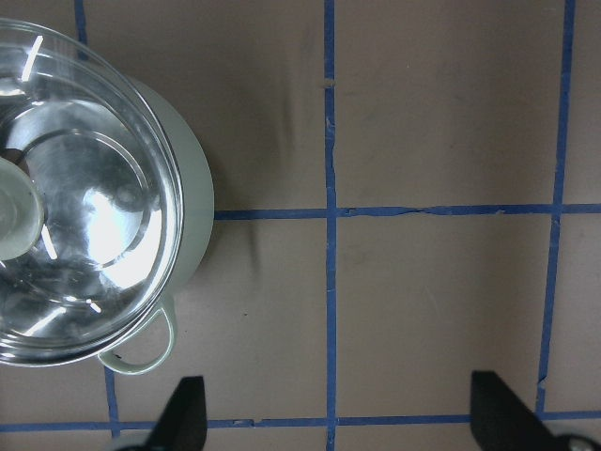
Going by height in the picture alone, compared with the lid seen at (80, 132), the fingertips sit lower.
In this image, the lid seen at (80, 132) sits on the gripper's left.
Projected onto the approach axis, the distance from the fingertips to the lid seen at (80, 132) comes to 23.9 centimetres.
